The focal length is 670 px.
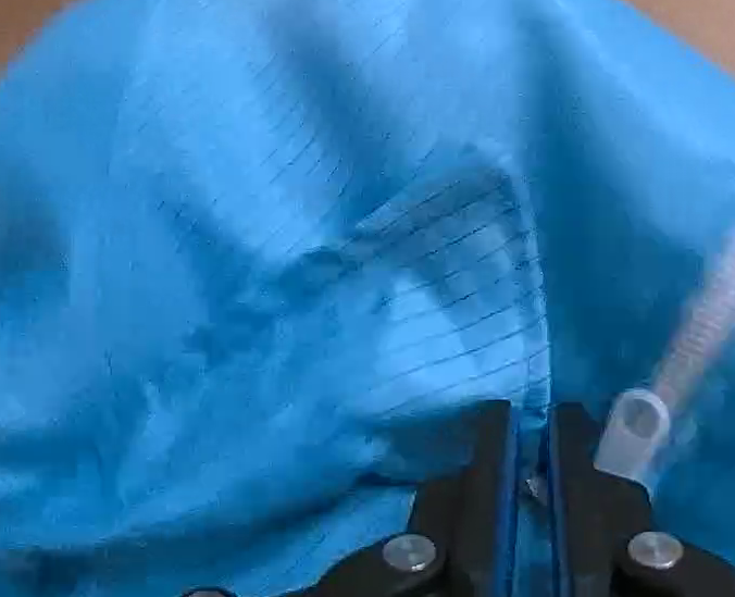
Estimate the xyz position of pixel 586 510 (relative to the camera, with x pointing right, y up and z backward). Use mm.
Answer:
(31, -32, -91)

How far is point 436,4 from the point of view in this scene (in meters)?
0.15

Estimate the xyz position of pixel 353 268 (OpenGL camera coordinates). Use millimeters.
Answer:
(-3, 6, -139)

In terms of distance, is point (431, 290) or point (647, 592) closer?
point (647, 592)

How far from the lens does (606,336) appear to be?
0.388 ft

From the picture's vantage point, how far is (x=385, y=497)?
13.2 centimetres

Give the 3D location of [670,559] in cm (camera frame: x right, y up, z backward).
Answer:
(3.7, -3.5, -7.5)

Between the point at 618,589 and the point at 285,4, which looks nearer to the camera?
the point at 618,589

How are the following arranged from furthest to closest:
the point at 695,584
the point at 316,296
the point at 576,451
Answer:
the point at 316,296, the point at 576,451, the point at 695,584

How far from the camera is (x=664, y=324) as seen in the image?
0.11m

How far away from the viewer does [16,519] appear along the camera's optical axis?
0.15 m

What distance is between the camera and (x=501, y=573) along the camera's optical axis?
0.08m

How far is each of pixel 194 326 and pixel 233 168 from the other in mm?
38

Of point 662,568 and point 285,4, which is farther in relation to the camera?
point 285,4

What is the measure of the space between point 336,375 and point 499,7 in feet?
0.29

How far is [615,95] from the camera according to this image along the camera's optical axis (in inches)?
4.73

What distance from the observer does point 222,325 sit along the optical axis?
0.491ft

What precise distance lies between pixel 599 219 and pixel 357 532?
0.258 feet

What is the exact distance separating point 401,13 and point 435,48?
0.048 ft

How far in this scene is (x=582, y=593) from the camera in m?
0.08

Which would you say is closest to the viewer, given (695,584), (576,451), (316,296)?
(695,584)

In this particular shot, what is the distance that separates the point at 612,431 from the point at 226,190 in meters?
0.10

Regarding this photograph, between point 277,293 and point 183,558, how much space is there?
0.211ft
